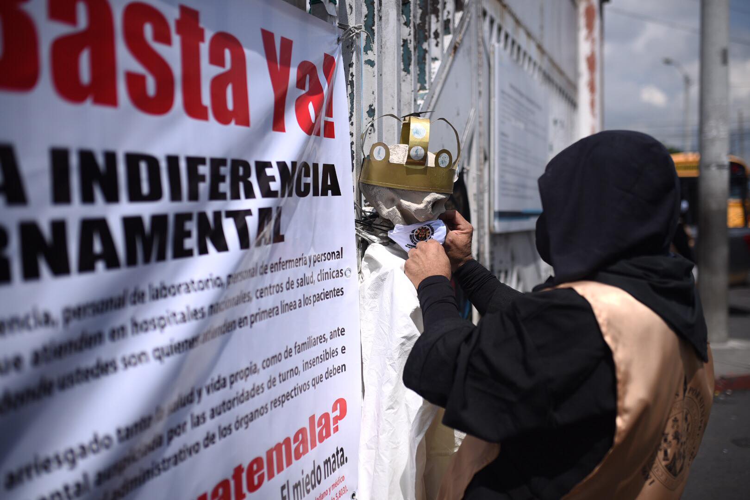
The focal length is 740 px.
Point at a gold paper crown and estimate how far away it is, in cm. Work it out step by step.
Location: (413, 162)
Opposite edges: (365, 158), (458, 162)
Apparent span = sqrt((458 - 365)^2 + (162 - 158)^2) = 93 px
Real span ≈ 19.7 cm
Depth = focal length * real span / apparent span = 740 * 19.7 / 93 = 156.8 cm
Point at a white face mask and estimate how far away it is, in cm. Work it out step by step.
Location: (418, 233)
Opposite edges: (388, 237), (446, 229)
Apparent span = sqrt((446 - 388)^2 + (237 - 229)^2) = 59 px
Real span ≈ 12.4 cm
Depth = focal length * real span / apparent span = 740 * 12.4 / 59 = 155.5 cm
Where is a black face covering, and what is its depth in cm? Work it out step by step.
Location: (620, 225)
Opposite edges: (571, 146), (706, 360)
Apparent span = sqrt((706 - 571)^2 + (360 - 146)^2) = 253 px
Real span ≈ 39.7 cm
Depth = focal length * real span / apparent span = 740 * 39.7 / 253 = 116.1 cm
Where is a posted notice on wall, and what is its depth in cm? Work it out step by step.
Location: (517, 145)
Opposite edges: (517, 62), (517, 230)
Apparent span = 230 - 62 = 168 px
Real span ≈ 74.0 cm
Depth = focal length * real span / apparent span = 740 * 74.0 / 168 = 326.0 cm
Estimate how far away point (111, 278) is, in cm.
101.3
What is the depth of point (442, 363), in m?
1.215
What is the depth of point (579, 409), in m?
1.119
